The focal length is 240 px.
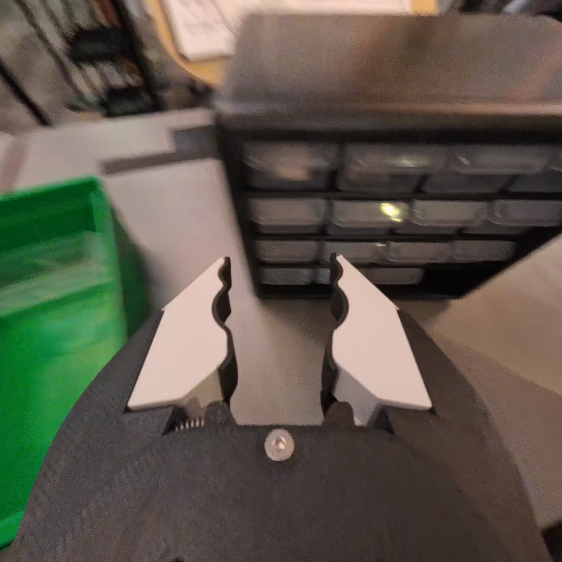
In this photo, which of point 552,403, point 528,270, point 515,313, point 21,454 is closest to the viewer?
point 21,454

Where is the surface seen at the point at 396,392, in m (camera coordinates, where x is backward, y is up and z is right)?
(-0.063, -0.030, 0.031)

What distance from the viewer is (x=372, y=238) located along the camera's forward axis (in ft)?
0.681

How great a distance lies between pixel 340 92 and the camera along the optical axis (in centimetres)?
12.2

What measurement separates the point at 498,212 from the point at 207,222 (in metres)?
0.336

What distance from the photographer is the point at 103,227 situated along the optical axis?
0.740 feet

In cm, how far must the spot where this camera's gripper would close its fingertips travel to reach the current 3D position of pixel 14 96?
300.5

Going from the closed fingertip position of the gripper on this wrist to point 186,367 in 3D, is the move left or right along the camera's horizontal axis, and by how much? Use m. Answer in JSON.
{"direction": "left", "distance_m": 0.028}

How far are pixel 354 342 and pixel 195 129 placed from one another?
0.562 metres

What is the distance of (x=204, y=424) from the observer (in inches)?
2.20

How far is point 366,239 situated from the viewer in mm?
208

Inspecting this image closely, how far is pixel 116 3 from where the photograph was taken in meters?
1.218

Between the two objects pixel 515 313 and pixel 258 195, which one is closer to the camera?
pixel 258 195

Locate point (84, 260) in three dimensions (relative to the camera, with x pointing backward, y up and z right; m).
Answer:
(-0.322, 0.028, -0.268)

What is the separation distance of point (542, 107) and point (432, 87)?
0.053 meters

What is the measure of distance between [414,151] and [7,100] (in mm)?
3015

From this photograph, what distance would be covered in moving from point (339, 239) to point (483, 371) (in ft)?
0.747

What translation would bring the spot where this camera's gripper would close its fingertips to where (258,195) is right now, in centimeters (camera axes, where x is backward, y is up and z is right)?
(-0.7, 4.2, -1.6)

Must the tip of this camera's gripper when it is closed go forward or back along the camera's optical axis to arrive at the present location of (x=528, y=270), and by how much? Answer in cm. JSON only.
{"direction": "forward", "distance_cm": 17.4}

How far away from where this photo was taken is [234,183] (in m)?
0.147

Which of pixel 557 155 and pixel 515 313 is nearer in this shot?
pixel 557 155

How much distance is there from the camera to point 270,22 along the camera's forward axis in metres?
0.169

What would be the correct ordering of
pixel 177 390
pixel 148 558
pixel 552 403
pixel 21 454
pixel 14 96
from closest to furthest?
pixel 148 558 < pixel 177 390 < pixel 21 454 < pixel 552 403 < pixel 14 96

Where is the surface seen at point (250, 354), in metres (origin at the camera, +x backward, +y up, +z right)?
(-0.269, -0.084, -0.035)

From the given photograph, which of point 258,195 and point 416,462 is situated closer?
point 416,462

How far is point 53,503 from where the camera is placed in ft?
0.145

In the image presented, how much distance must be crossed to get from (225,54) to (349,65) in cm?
18.7
